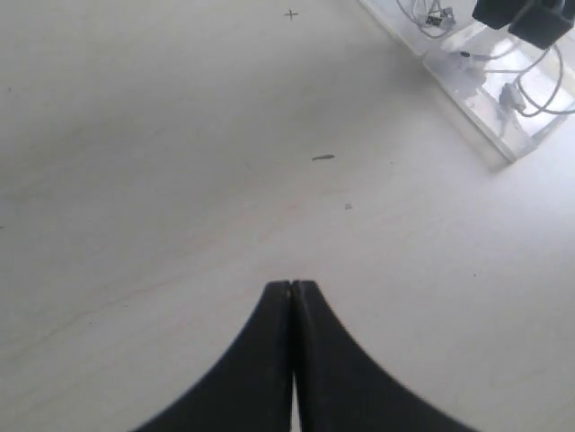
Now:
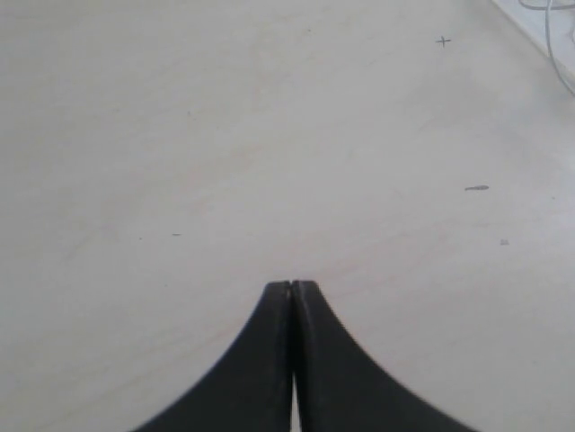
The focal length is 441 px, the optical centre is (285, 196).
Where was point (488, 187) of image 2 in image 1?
[333, 156]
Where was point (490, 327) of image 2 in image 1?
[336, 287]
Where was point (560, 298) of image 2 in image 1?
[397, 253]
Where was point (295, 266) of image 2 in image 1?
[141, 249]
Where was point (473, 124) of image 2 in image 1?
[320, 96]
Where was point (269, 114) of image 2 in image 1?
[107, 89]
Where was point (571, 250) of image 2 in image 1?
[407, 209]
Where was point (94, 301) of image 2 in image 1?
out of view
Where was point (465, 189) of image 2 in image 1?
[314, 159]
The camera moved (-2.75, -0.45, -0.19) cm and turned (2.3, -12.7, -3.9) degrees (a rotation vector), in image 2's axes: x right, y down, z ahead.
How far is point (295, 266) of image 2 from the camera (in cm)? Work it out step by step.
In image 1: (141, 249)
Lens distortion: small
Corrected for the turn = (141, 249) rotated by (-2.3, 12.7, 3.9) degrees = (239, 258)
Disparity in x = 239 - 295 = -56 px
Pixels from centre = 239 - 285 = -46 px
Depth = (focal length * move right - pixels from centre * move ahead) / disparity = (441 * (-2.75) - (-46) * (-0.19)) / (-56) = (-1212.75 - 8.74) / (-56) = -1221.49 / (-56) = 21.8 cm
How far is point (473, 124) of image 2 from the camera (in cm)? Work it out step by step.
In image 1: (320, 96)
Lens distortion: small
Corrected for the turn = (320, 96) rotated by (-2.3, 12.7, 3.9) degrees = (428, 117)
Disparity in x = 428 - 473 = -45 px
Pixels from centre = 428 - 285 = 143 px
Depth = (focal length * move right - pixels from centre * move ahead) / disparity = (441 * (-2.75) - 143 * (-0.19)) / (-45) = (-1212.75 - (-27.17)) / (-45) = -1185.58 / (-45) = 26.3 cm
